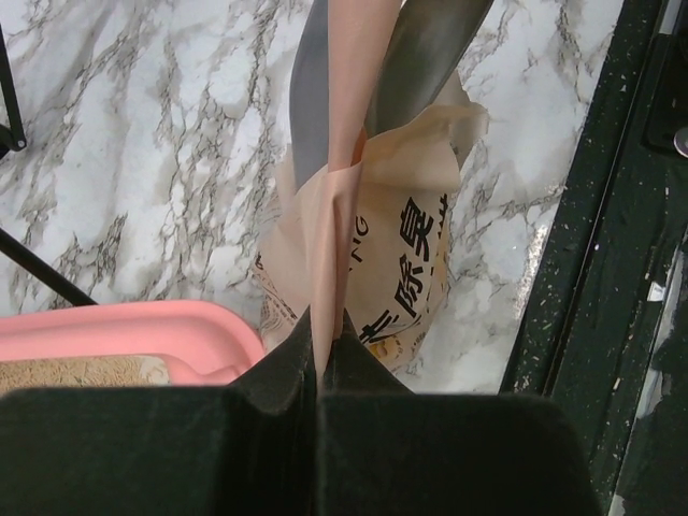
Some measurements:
**camera to the point at (84, 348) distance pls**
~26.6cm

**At what distance from the camera does the point at (101, 271) appear?**
~40.3cm

**Which is closer to the camera if you compare the point at (530, 298) and the point at (224, 127)?**
the point at (530, 298)

